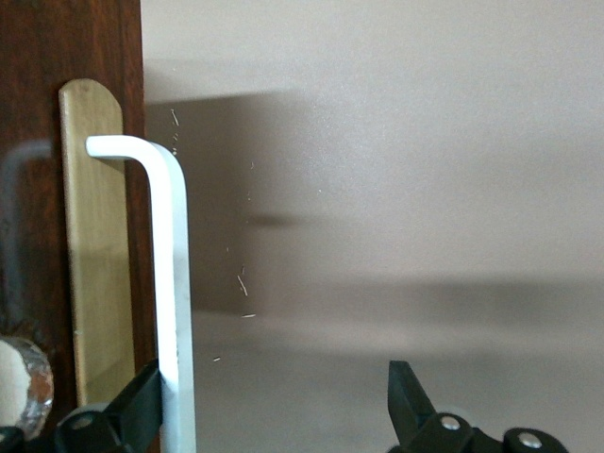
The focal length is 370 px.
In the real scene, the handle at pixel [175, 283] and the surface at [575, 104] are separated by 0.260 m, point to point.
From the lens, the surface at [158, 104] is about 0.290 m away.
A string stretched from the surface at [268, 179] to the surface at [280, 338] would measure 0.123 m.
In this image, the depth of the surface at [426, 293] is roughly 0.259 m.
In this image, the depth of the surface at [129, 334] is roughly 0.154 m.
Along the camera's viewing axis, the handle at pixel [175, 283] is 0.128 m out.
A straight line from the surface at [129, 334] to the surface at [158, 104] would be 0.203 m long.
The estimated depth of the surface at [226, 60] from the camera is 0.276 m.
